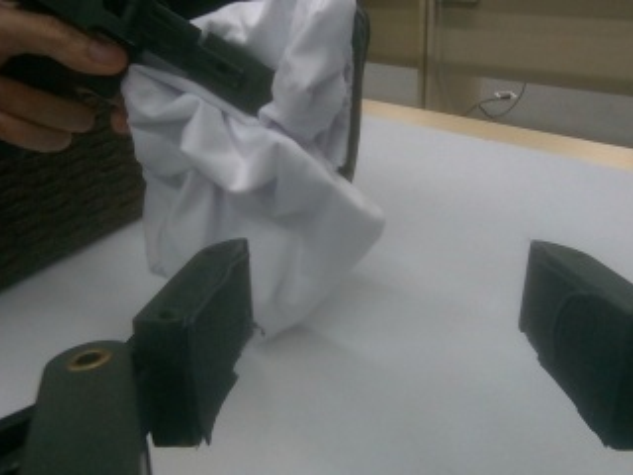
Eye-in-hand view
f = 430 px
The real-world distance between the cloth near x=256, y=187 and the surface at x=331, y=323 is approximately 12.1 cm.
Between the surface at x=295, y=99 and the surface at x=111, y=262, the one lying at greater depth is the surface at x=111, y=262.
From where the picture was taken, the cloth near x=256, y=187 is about 20.4 cm away.
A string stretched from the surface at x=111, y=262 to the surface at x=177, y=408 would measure 32.9 cm.
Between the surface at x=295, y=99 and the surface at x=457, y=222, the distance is 21.4 cm.
